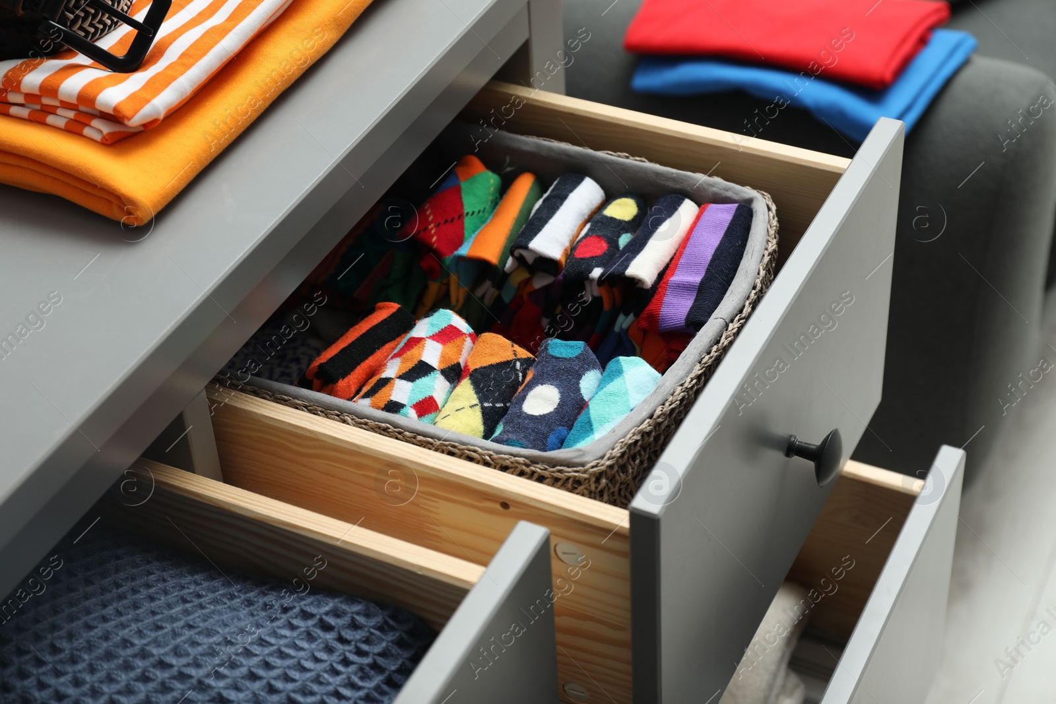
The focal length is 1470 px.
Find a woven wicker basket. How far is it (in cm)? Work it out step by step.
Pixel: (608, 466)
Opposite edges: (216, 382), (769, 285)
Size in the image = sqrt((769 - 216)**2 + (382 - 285)**2) = 561 px
Actual size ~ 34.0 cm
Depth = focal length * actual size / size in the image = 1470 * 34.0 / 561 = 89.1 cm
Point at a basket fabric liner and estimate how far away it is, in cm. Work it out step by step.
Pixel: (674, 388)
Opposite edges: (429, 448), (754, 190)
Size in the image = sqrt((754 - 429)**2 + (448 - 190)**2) = 415 px
Actual size ~ 26.0 cm
Depth = focal length * actual size / size in the image = 1470 * 26.0 / 415 = 92.1 cm
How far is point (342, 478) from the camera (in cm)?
90.0
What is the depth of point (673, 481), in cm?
77.7
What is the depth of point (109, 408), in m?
0.76
